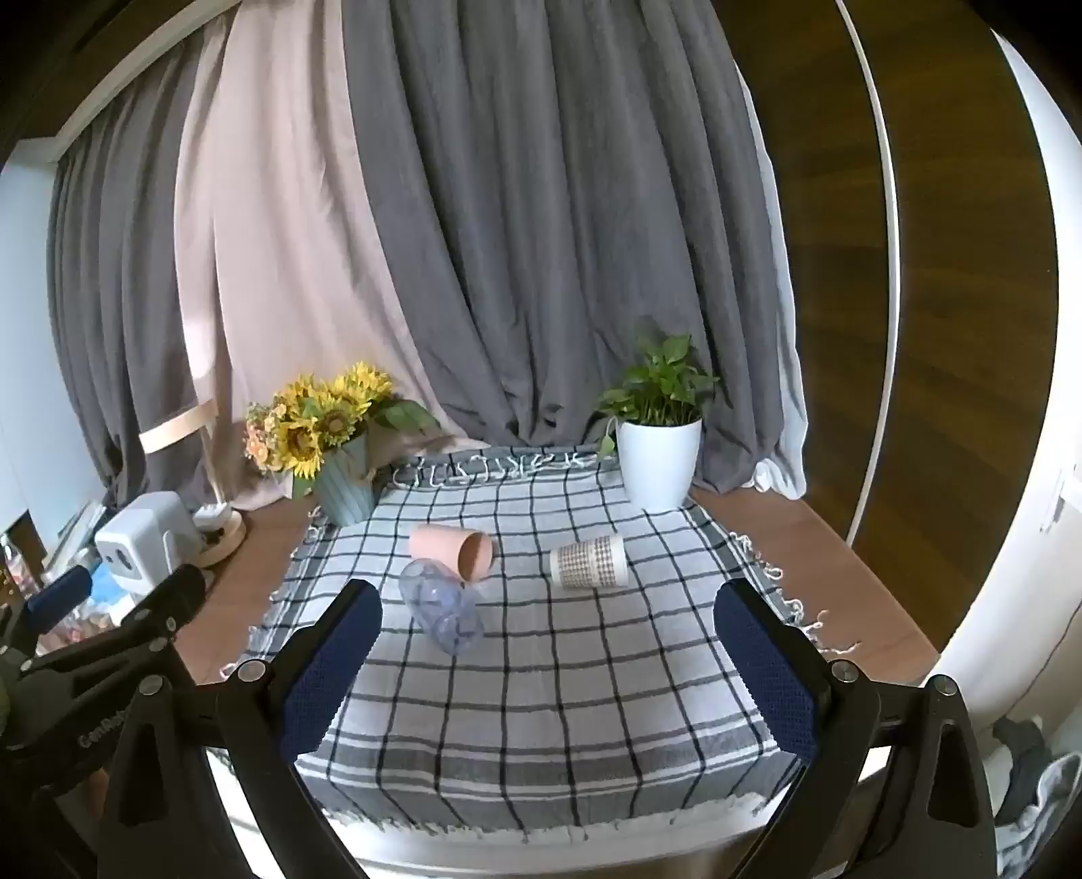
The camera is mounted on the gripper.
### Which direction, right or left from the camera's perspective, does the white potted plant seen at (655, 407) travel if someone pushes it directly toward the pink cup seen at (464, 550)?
Left

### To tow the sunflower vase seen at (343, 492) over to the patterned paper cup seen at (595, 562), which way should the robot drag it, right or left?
Right

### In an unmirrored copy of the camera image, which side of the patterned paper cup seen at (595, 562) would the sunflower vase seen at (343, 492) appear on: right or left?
Left

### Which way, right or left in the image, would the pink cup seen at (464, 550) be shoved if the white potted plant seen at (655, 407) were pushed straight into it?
Left

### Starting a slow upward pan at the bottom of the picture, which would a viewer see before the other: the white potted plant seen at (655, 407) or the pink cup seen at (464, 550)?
The pink cup

